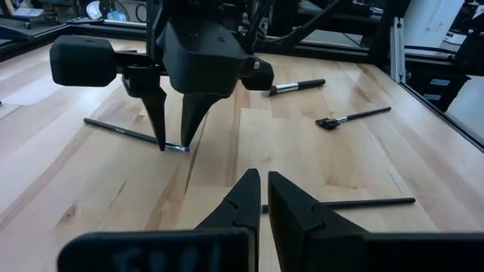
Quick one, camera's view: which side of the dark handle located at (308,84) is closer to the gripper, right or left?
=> Left
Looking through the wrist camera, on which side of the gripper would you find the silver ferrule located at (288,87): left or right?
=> Right
